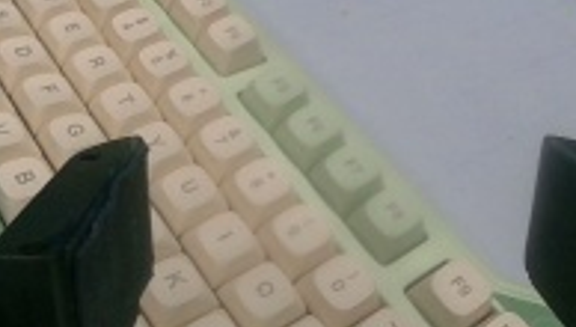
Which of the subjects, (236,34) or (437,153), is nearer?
(236,34)

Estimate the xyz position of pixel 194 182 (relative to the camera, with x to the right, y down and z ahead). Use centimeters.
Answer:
(-2.7, 0.6, 18.6)

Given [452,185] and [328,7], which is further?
[328,7]

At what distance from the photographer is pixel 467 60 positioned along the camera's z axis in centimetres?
31.8

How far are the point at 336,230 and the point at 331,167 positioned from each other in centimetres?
1.9

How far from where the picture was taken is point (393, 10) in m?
0.331

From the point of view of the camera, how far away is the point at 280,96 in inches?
8.25

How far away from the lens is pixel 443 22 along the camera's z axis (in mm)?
336

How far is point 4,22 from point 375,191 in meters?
0.133

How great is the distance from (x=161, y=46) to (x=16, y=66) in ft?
0.151

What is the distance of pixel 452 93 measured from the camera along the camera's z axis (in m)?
0.298

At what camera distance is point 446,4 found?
348 millimetres

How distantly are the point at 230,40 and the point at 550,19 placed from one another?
0.223 m

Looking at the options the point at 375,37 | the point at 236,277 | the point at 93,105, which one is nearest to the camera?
the point at 236,277

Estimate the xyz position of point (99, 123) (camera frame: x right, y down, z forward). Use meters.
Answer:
(-0.058, -0.012, 0.199)

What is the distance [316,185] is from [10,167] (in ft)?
0.287

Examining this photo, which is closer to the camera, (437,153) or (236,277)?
(236,277)

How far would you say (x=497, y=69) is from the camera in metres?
0.319

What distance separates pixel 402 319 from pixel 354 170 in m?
0.048

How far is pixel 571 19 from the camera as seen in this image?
0.369 m

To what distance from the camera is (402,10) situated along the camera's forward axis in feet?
1.092

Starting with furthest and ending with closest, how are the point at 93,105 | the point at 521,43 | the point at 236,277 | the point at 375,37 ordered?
the point at 521,43 → the point at 375,37 → the point at 93,105 → the point at 236,277

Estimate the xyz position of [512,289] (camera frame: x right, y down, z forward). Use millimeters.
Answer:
(67, 38, 193)
